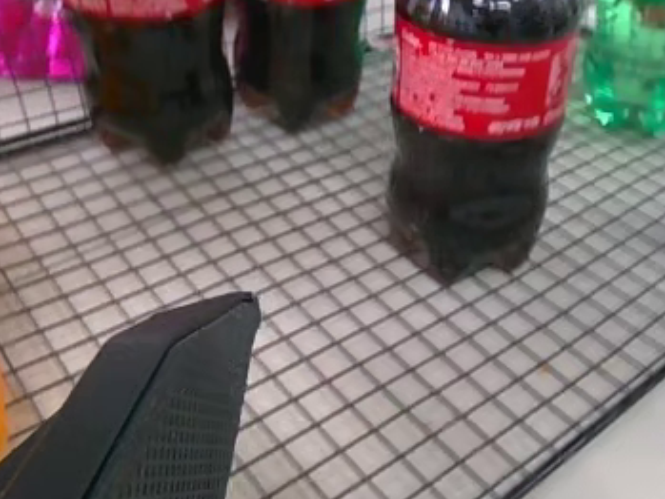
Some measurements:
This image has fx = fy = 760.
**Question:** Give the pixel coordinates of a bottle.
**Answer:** (483, 46)

